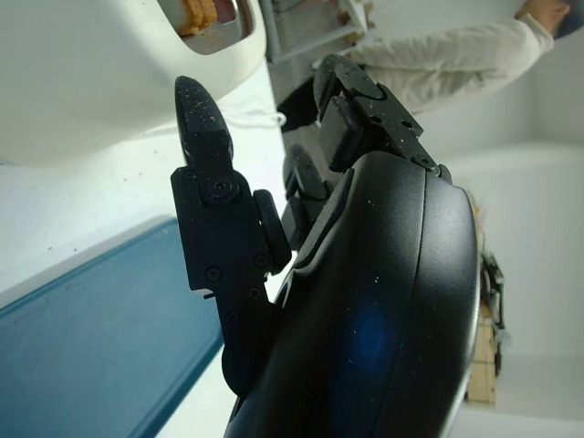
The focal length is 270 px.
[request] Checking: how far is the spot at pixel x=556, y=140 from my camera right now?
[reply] 227.3 cm
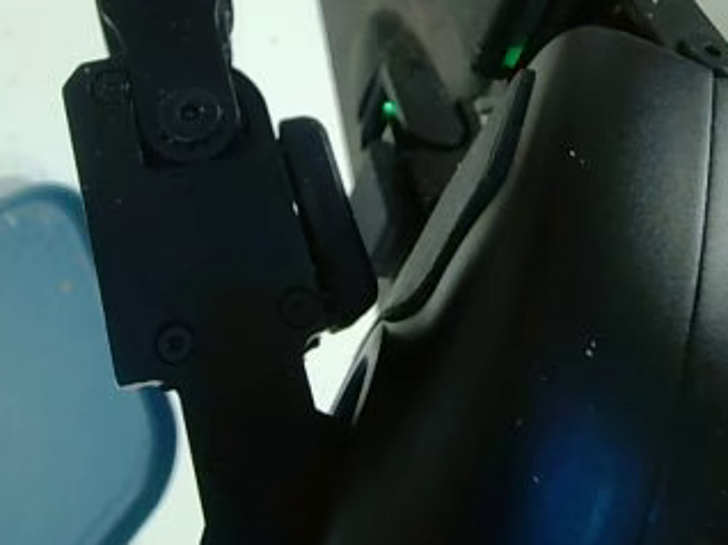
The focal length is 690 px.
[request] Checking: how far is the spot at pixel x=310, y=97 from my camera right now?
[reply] 51.7 cm
